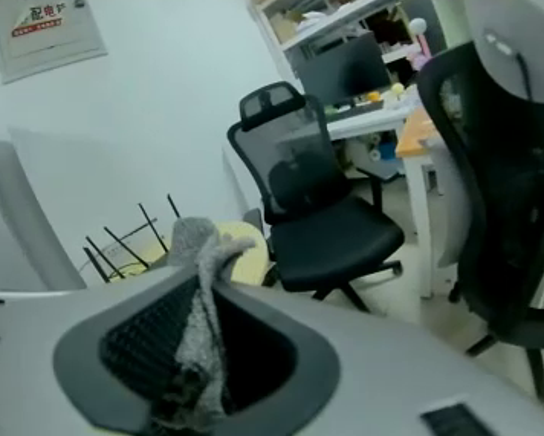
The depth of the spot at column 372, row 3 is 50.8 inches.
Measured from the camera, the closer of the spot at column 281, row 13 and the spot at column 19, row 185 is the spot at column 19, row 185.
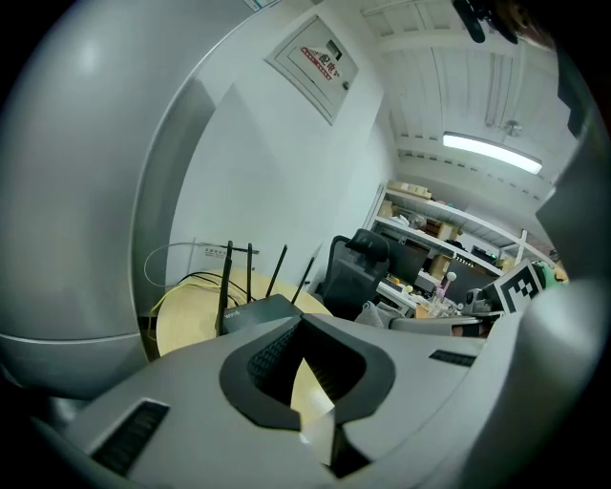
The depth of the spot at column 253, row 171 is 21.5 inches.
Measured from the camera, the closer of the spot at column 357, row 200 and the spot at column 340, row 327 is the spot at column 340, row 327.
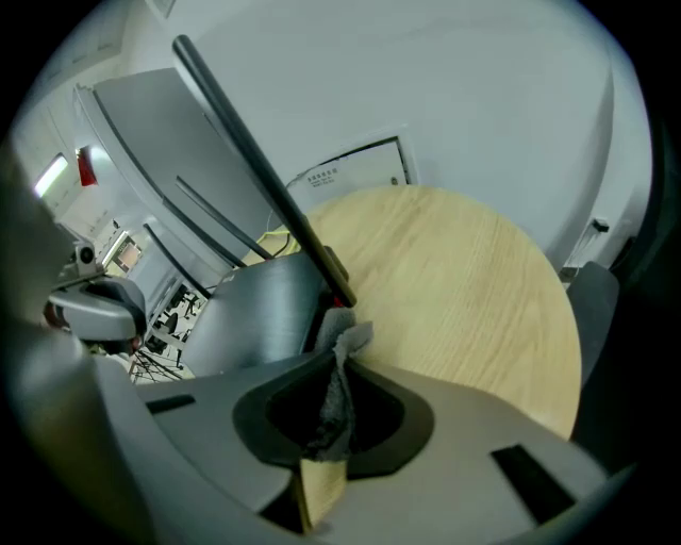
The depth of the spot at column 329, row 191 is 16.4 inches.
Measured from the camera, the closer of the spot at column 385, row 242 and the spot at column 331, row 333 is the spot at column 331, row 333.
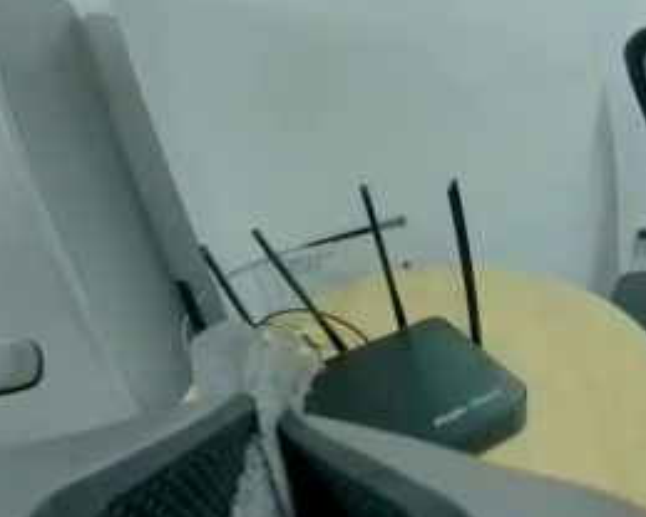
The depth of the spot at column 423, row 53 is 24.4 inches.
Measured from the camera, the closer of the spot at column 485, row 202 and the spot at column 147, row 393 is the spot at column 147, row 393.
